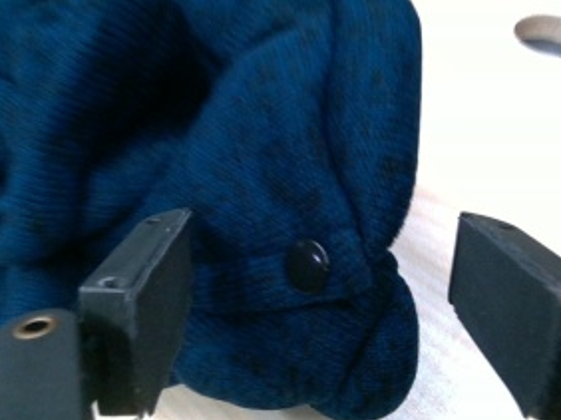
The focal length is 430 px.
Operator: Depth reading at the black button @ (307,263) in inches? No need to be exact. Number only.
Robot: 5
